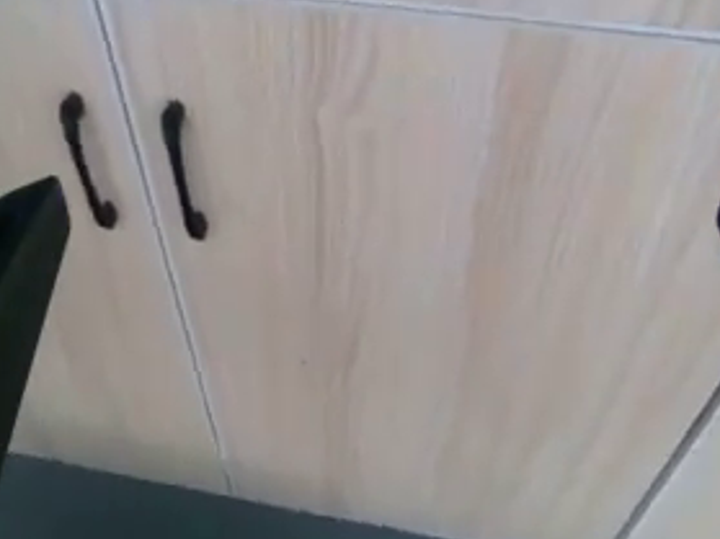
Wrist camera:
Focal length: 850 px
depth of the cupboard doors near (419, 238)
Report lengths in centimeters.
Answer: 58.4 cm
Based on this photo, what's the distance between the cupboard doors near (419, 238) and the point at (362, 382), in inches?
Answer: 8.4 in
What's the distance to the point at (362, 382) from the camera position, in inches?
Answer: 29.7 in
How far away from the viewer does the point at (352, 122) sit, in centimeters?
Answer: 50.6 cm
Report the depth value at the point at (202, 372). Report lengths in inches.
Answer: 30.6 in
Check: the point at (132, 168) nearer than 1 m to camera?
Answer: yes
